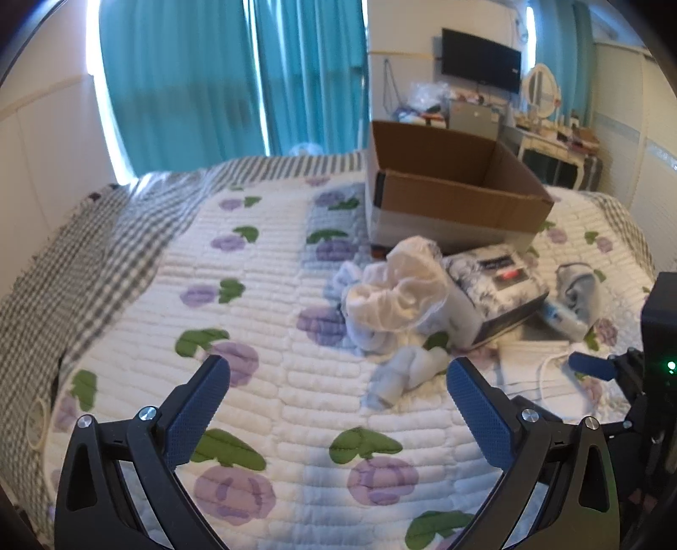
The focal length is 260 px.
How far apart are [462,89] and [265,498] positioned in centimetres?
238.6

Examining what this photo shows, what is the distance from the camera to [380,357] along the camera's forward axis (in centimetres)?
21.2

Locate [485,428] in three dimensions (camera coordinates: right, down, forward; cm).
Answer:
(5.0, 4.8, 6.8)

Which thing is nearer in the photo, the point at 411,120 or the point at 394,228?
the point at 394,228

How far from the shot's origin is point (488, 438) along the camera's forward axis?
65mm

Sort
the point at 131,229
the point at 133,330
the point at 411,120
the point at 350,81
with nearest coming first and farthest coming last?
the point at 133,330, the point at 131,229, the point at 411,120, the point at 350,81

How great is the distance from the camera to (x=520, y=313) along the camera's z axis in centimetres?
20.0

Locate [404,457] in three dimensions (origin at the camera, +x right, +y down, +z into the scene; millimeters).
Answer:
(49, 122, 151)

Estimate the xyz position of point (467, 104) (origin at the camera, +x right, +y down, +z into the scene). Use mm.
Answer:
(900, -1233, 1299)

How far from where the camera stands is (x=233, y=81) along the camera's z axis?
1295mm

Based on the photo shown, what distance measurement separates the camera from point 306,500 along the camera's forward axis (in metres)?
0.12

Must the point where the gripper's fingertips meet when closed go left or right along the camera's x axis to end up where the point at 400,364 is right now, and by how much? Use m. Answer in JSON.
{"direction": "right", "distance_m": 0.049}

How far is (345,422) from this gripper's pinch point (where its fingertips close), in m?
0.08

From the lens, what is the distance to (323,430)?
0.540 ft

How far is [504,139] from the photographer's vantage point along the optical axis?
1553mm

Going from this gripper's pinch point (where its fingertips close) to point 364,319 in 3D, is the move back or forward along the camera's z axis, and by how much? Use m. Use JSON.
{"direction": "forward", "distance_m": 0.069}

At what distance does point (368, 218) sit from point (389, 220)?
0.162 ft

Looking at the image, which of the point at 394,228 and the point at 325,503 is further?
the point at 394,228

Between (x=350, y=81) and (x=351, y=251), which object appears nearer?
(x=351, y=251)

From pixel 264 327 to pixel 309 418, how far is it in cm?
9.3

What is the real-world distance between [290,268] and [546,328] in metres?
0.30

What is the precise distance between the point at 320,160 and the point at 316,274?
341 mm

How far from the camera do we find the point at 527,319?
231 mm

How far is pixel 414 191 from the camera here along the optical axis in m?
0.22

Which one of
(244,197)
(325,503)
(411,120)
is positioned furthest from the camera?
(411,120)

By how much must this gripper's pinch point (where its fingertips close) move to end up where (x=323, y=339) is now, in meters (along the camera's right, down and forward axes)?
(-0.010, 0.013, 0.095)

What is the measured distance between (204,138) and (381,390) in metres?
1.55
